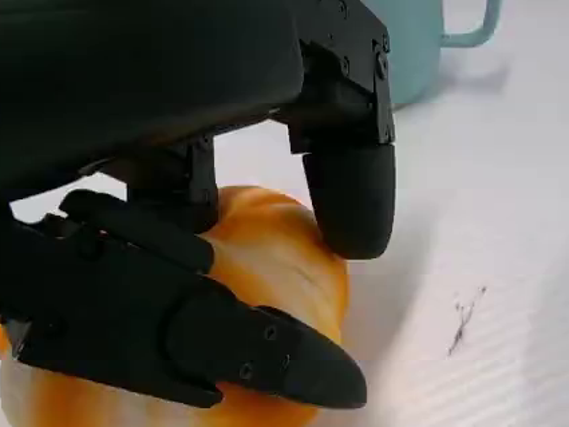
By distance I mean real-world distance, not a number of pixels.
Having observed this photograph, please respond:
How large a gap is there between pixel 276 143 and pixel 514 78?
5.50 inches

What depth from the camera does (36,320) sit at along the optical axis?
7.9cm

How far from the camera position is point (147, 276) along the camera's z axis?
0.090 m

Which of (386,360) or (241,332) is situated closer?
(241,332)

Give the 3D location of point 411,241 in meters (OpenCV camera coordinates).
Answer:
(0.051, 0.011, 0.208)

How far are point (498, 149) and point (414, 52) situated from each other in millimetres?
66

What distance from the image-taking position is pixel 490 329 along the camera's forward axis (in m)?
0.167

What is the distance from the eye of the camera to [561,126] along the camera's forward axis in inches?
9.79

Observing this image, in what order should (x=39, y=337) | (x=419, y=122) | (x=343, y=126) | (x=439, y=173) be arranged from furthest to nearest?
(x=419, y=122), (x=439, y=173), (x=343, y=126), (x=39, y=337)

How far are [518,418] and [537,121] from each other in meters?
0.166

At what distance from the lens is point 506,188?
0.728 feet

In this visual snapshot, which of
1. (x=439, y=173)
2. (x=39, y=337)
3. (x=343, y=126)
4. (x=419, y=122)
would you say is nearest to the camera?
(x=39, y=337)

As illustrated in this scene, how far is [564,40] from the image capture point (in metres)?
0.318

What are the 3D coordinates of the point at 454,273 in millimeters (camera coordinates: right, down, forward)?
(62, 22, 190)

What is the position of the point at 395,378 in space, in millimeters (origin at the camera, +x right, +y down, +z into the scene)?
(34, 51, 160)

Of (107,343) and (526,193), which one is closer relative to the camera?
(107,343)

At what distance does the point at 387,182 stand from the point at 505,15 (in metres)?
0.279

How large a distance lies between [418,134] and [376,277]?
10.4 centimetres

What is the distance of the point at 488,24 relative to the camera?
0.262 meters

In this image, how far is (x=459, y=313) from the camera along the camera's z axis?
174 mm

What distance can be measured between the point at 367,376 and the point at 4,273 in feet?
0.383

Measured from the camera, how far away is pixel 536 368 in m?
0.153

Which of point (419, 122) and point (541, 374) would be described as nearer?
point (541, 374)
